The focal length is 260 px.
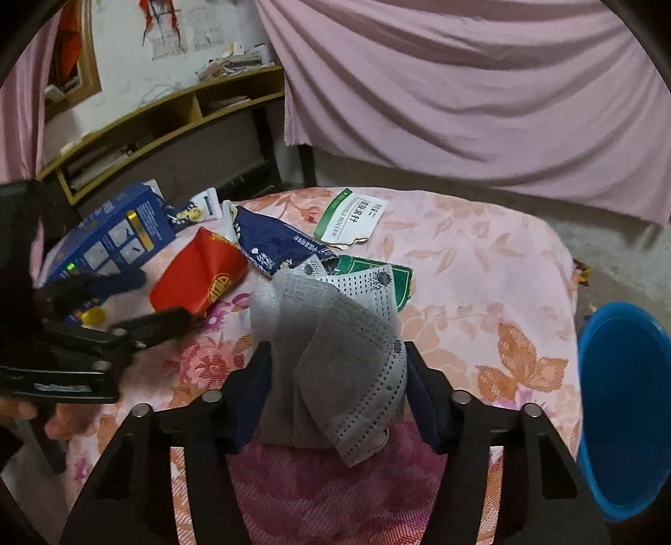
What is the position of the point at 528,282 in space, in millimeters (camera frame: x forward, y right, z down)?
(161, 154, 2)

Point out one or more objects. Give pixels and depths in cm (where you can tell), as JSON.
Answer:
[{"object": "white-and-green packet", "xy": [352, 218], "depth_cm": 23.5}, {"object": "floral tablecloth", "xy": [482, 273], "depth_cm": 18.4}, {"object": "grey face mask", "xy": [336, 369], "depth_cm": 8.8}, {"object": "blue bin", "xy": [621, 403]}]

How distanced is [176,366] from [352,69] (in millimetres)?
1056

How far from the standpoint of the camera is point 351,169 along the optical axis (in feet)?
3.959

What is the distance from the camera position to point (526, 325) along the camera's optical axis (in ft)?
0.446

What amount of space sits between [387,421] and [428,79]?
101.6 cm

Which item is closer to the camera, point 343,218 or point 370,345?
point 370,345

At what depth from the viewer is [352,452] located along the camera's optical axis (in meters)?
0.084

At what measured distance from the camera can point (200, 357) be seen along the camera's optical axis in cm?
14.4

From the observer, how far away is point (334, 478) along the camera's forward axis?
93 mm

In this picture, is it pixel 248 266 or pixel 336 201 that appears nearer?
pixel 248 266

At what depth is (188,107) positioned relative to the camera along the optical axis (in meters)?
0.656

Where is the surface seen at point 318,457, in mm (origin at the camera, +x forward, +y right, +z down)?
(101, -7, 84)

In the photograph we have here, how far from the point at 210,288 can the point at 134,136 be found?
1.001 metres

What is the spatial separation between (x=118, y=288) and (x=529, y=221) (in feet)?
1.303

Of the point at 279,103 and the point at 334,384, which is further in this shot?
the point at 279,103

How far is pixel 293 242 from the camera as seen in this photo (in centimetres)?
16.9

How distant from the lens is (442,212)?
0.784ft
